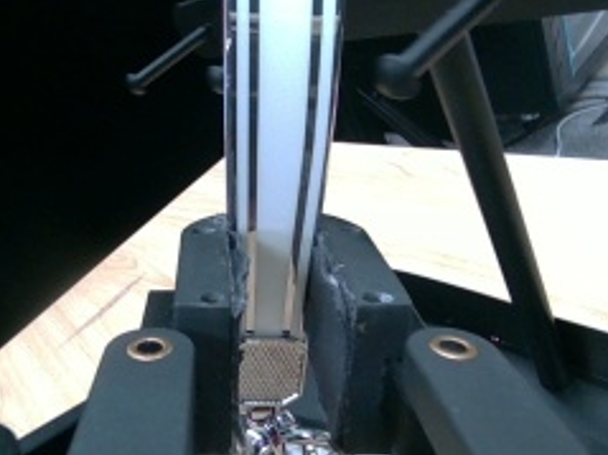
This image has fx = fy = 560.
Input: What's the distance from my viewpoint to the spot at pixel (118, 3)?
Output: 109.8 cm
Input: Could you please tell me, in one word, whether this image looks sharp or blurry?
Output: Blurry
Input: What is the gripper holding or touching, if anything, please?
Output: A shiny, striped band-like strip
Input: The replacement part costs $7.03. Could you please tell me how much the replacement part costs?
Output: The replacement part costs $7.03.
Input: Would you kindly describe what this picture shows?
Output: A dark gripper holds a shiny, pale band with dark stripes and a textured metallic end above a light wood-grain surface, with dark equipment in the background.
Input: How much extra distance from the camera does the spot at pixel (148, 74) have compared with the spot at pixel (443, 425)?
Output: 14.1 cm
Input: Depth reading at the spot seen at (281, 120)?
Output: 8.2 cm
